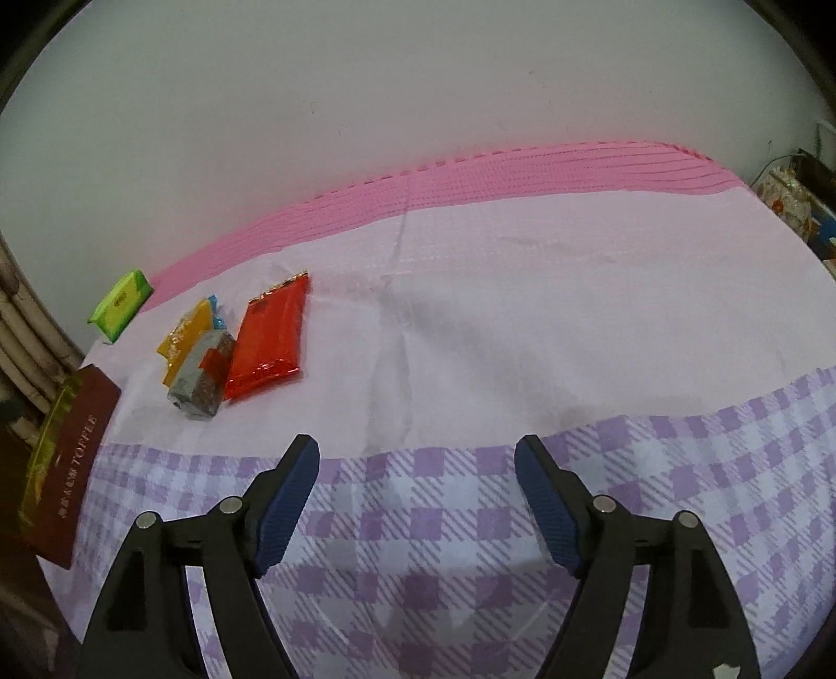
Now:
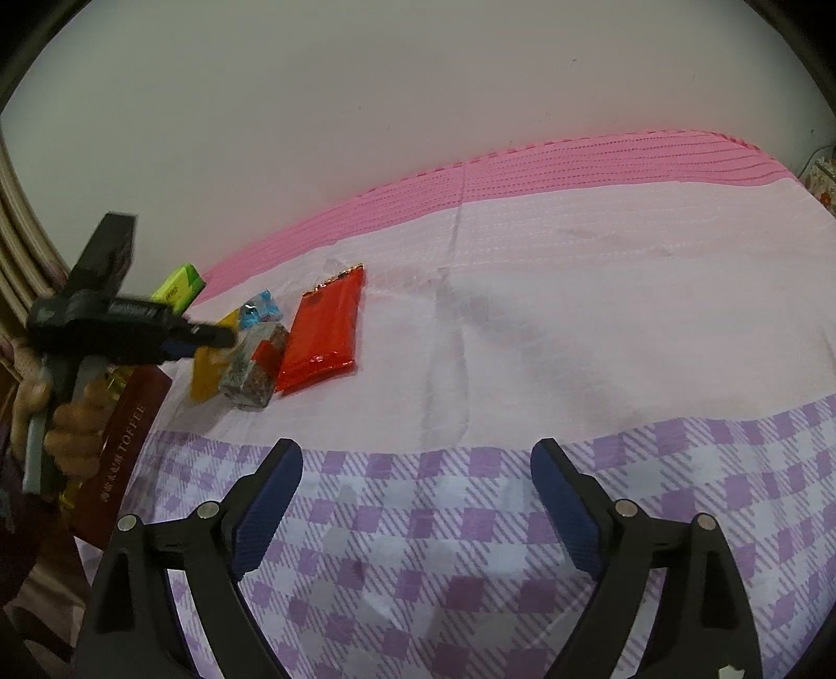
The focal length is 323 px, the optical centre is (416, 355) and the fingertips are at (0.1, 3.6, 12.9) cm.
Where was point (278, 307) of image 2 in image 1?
[224, 315]
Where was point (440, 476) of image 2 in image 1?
[386, 478]
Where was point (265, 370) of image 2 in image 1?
[213, 379]
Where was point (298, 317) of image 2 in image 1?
[244, 325]
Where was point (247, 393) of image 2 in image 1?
[196, 402]
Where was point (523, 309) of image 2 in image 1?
[465, 315]
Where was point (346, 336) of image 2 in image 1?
[291, 343]
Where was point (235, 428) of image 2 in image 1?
[185, 438]
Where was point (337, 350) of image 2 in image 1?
[282, 357]
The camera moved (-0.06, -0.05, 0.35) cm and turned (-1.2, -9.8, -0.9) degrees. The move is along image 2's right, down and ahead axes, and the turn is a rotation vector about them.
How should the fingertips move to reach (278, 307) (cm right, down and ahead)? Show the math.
Match in image 1: (224, 315)
Lens distortion: too large to triangulate
Depth by eye ≈ 27.6 cm
Right of the camera ≈ -12.7 cm
Down from the camera ≈ -4.3 cm
Offset = (right, down, depth) - fingertips = (-12.7, -4.3, 27.6) - (0.1, 3.6, 12.9) = (-12.8, -7.9, 14.7) cm
Between the fingers? no
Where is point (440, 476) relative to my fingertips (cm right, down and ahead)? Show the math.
Match in image 1: (386, 478)
Lens distortion: small
With the camera's turn undone = (386, 478) rotated by (1.2, 9.8, 0.9) degrees = (440, 470)
Parallax in y = 470 - 476 = -6 px, too small to triangulate
Depth by eye ≈ 12.4 cm
Right of the camera ≈ 1.0 cm
Down from the camera ≈ 4.9 cm
Offset = (right, down, depth) - fingertips = (1.0, 4.9, 12.4) - (0.1, 3.6, 12.9) = (0.9, 1.3, -0.5) cm
Between the fingers? maybe
